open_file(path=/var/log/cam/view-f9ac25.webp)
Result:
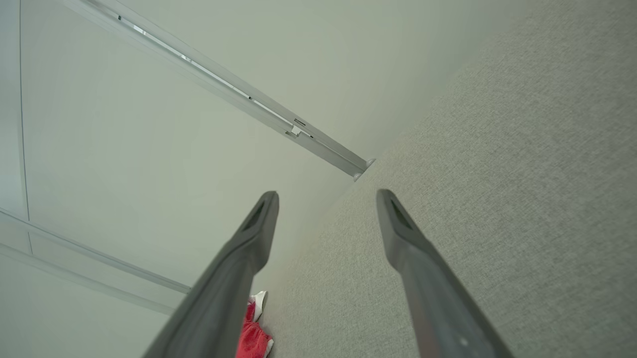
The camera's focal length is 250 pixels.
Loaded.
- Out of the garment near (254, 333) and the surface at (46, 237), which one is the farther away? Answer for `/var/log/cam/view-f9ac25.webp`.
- the surface at (46, 237)
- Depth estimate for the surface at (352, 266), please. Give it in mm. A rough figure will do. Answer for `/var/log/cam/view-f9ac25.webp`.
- 323 millimetres
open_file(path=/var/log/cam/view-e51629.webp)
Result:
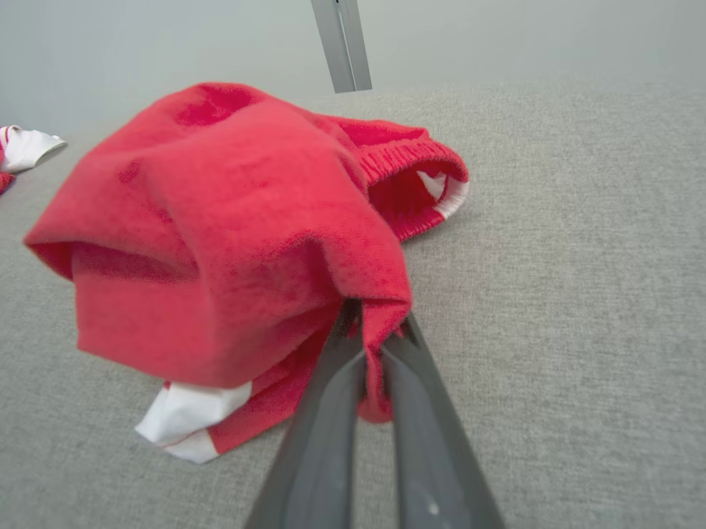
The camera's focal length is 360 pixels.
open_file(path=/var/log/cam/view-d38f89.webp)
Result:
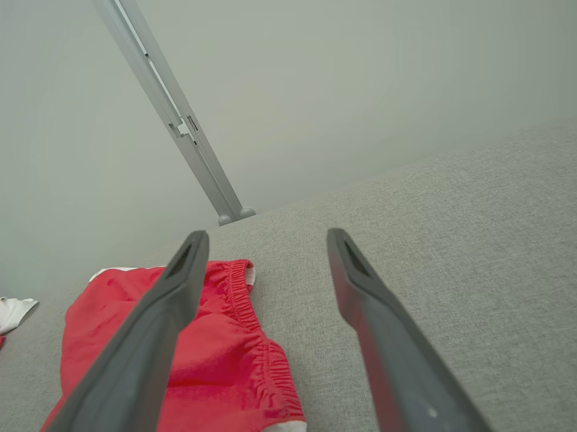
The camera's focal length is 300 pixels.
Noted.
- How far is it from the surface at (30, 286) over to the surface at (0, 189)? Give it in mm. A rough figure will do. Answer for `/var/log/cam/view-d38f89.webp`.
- 396 millimetres
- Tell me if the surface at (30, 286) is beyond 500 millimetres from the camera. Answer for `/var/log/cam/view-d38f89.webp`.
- yep
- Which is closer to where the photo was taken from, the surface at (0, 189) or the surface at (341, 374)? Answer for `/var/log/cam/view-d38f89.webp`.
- the surface at (341, 374)
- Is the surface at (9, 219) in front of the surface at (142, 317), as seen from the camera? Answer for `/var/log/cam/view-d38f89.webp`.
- nope
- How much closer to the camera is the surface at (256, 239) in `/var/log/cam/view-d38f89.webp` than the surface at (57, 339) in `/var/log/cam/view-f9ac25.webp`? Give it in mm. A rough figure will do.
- 509 millimetres
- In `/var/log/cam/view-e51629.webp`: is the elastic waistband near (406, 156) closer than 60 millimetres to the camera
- nope
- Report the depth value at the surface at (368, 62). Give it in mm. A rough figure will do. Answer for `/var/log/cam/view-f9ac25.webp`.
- 619 millimetres
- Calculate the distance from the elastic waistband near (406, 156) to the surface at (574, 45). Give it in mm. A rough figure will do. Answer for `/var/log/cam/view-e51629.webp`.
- 555 millimetres
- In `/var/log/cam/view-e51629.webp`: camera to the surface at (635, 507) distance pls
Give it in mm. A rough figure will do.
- 98 millimetres
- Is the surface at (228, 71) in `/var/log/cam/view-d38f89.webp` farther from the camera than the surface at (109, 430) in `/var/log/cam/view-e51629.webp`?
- yep
